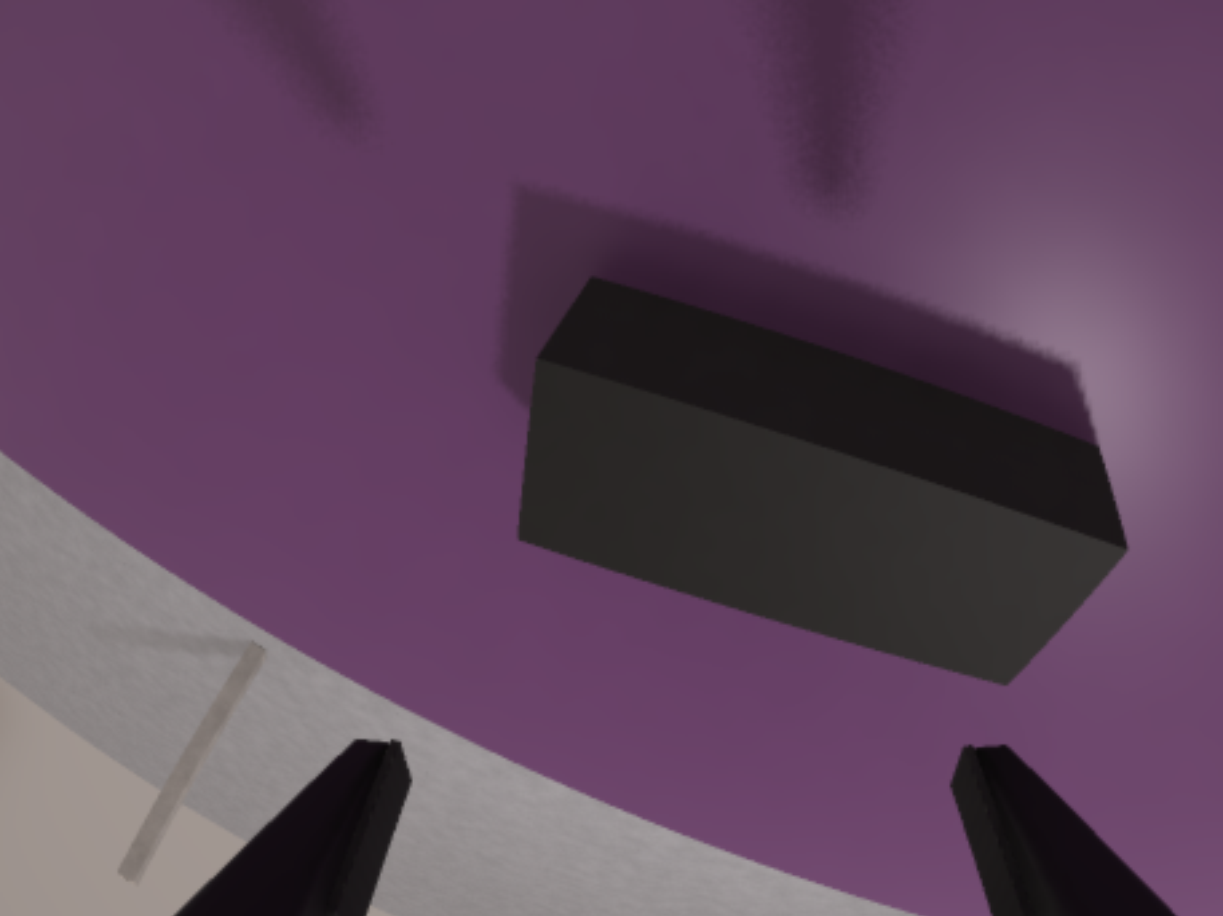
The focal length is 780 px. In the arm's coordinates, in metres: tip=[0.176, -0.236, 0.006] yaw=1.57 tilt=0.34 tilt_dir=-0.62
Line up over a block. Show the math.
Block: pixel (809, 486)
Going straight down, the gripper lands at: (745, 500)
Offset right in the picture: about 0.011 m
Offset up in the picture: about 0.006 m
Picture right, in the arm's axes = (cos(yaw), sin(yaw)) = (cos(1.57), sin(1.57)) = (0.001, 1.000)
Picture up, in the arm's axes = (-sin(yaw), cos(yaw)) = (-1.000, 0.001)
Move = offset right * picture right + offset up * picture up = 0.011 * (0.001, 1.000) + 0.006 * (-1.000, 0.001) = (-0.006, 0.011) m
New position = tip + move = (0.176, -0.236) + (-0.006, 0.011) = (0.170, -0.225) m
Length of the move = sqrt((-0.006)^2 + 0.011^2) = 0.013 m
Lined up before the move (within 0.02 m)? 0.013 < 0.02, so yes
